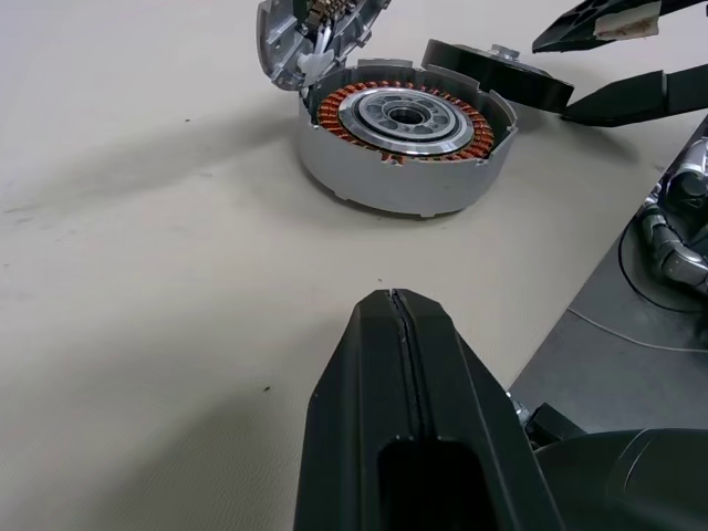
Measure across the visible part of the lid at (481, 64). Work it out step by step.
Real size ≈ 8.0 cm
Endpoints: (428, 45), (570, 96)
Size in the image = √((570 − 428)² + (96 − 45)²) = 151 px
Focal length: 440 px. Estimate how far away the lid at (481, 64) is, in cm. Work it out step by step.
Depth = focal length × real size / size in the image = 440 × 8.0 / 151 = 23.3 cm
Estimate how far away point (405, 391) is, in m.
0.063
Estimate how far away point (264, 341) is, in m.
0.129
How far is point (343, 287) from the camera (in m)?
0.147
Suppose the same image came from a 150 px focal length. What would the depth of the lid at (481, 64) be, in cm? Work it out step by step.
Depth = focal length × real size / size in the image = 150 × 8.0 / 151 = 7.9 cm
